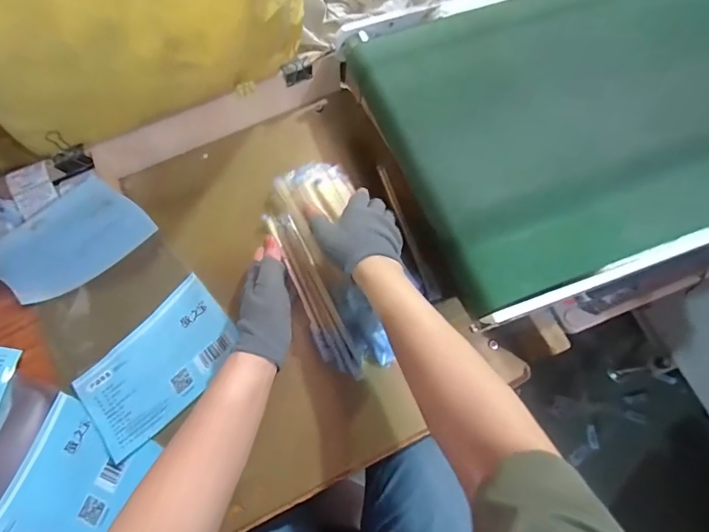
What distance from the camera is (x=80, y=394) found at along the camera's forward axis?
457 mm

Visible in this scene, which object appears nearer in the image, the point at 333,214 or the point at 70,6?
the point at 70,6

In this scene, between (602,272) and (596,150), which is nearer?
(602,272)

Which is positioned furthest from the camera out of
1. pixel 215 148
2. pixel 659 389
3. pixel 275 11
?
pixel 659 389

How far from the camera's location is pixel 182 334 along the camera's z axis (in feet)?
1.632

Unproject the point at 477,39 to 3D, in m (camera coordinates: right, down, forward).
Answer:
(0.155, -0.290, 0.528)

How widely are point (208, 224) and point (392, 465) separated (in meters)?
0.404

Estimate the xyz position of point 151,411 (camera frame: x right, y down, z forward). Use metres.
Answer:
(-0.242, 0.172, 0.460)

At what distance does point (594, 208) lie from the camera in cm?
46.3

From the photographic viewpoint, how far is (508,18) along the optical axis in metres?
0.558

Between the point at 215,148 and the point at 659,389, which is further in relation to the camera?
the point at 659,389

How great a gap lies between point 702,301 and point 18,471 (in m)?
1.149

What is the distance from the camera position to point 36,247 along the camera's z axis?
47.7 centimetres

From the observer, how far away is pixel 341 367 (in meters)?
0.483

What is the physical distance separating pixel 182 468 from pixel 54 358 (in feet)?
0.904

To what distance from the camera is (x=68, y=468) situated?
0.435 m

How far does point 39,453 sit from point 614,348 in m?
1.103

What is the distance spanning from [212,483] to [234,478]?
2.2 centimetres

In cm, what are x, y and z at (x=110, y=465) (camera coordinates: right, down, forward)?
(-27.8, 22.7, 43.7)

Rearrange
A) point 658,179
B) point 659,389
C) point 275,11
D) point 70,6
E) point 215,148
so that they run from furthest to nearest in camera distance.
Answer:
point 659,389 → point 215,148 → point 658,179 → point 275,11 → point 70,6

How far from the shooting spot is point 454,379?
333mm

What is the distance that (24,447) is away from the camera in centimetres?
43.2

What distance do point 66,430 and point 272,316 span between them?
29.7cm
